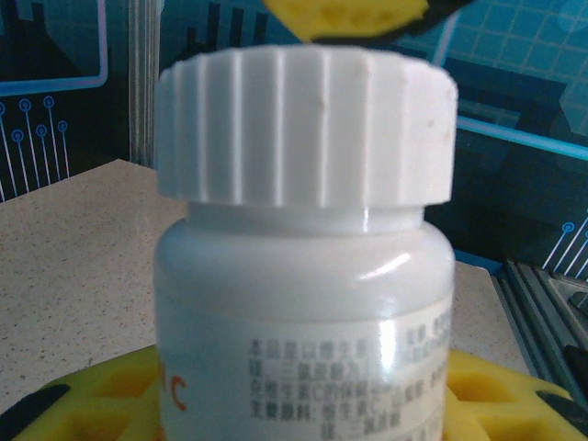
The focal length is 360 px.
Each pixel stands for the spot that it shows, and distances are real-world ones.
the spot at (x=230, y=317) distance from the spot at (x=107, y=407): 34 mm
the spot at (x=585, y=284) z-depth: 608 mm
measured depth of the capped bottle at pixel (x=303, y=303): 46 mm
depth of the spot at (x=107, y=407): 62 mm
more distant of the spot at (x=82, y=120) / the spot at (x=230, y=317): the spot at (x=82, y=120)
